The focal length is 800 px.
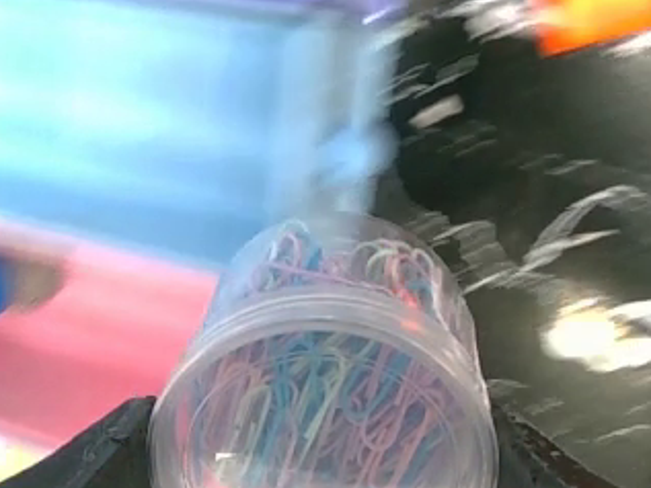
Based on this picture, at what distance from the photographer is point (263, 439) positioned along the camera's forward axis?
0.135m

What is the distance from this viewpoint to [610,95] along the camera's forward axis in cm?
25.5

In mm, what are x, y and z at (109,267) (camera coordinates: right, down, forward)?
(-86, 10, 321)

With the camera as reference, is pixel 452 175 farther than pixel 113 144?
No

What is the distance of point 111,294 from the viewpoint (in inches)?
12.75

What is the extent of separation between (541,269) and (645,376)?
0.170 ft

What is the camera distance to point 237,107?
0.952 ft

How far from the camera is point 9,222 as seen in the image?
0.799ft

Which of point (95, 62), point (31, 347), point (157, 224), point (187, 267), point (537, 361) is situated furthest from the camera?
point (31, 347)

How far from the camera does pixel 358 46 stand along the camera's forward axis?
231 mm

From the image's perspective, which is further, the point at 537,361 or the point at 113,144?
the point at 113,144

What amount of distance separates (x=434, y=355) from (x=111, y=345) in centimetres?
23.0

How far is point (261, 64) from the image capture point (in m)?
0.284

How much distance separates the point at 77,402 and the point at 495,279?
15.6 cm

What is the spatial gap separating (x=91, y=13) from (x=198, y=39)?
0.043 meters

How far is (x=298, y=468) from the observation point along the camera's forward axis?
0.446ft

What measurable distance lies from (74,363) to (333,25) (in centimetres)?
18.0

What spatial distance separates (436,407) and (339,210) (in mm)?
132

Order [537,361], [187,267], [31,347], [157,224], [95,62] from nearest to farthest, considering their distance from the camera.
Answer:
[187,267] < [157,224] < [537,361] < [95,62] < [31,347]

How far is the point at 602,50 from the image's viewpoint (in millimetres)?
253

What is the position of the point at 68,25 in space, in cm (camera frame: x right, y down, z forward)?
(-9.4, -8.0, 30.3)

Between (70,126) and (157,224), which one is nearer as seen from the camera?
(157,224)

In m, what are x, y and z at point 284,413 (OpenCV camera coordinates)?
(-0.007, 0.029, 0.135)
